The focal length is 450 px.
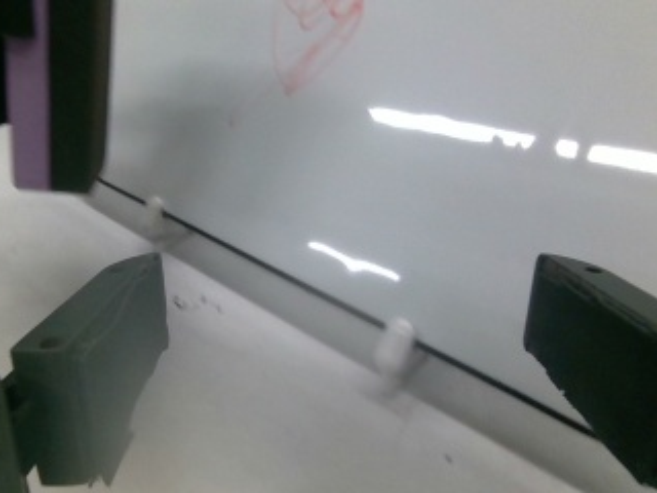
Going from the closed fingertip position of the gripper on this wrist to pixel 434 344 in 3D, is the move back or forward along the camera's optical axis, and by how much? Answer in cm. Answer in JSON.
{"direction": "forward", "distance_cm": 6.7}

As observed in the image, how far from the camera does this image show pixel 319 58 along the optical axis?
22.1 cm

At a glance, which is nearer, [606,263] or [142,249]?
[606,263]

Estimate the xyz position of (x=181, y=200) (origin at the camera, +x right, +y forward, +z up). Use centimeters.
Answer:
(-8.6, 25.8, 2.7)

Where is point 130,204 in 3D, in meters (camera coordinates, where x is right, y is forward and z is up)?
(-0.146, 0.322, 0.031)

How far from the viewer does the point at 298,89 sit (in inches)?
8.89

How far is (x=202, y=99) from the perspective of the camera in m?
0.26

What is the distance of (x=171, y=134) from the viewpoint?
0.27 meters

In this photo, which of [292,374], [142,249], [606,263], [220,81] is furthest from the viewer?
[142,249]

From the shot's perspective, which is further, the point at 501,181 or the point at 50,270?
the point at 50,270

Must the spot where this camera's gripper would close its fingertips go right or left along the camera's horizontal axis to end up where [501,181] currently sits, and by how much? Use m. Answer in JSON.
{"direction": "right", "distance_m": 0.063}

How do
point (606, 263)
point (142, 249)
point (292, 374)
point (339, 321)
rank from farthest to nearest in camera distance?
point (142, 249) → point (339, 321) → point (292, 374) → point (606, 263)

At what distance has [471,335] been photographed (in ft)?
0.57

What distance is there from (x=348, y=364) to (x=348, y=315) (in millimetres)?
30

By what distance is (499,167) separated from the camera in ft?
0.57

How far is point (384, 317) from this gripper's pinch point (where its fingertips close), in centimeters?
8.4

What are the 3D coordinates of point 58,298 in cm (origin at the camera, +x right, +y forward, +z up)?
(-15.7, 25.0, -3.0)

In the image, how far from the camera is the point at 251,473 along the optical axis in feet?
0.56

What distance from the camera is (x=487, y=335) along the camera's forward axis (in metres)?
0.17

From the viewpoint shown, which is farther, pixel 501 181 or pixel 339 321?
pixel 339 321

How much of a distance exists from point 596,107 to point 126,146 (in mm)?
263

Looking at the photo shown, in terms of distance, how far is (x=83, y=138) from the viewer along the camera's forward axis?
0.16m

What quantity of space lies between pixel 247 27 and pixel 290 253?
133 mm

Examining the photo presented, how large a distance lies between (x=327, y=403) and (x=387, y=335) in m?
0.04

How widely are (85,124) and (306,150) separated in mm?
99

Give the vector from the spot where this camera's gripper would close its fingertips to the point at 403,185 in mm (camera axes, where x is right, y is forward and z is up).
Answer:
(29, 81, 32)

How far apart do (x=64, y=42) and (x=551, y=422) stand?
0.23 meters
